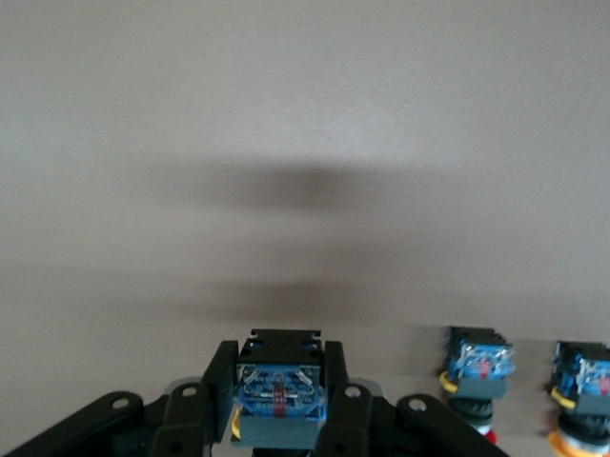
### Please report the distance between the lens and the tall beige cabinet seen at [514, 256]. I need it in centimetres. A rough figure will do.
I don't see a tall beige cabinet.

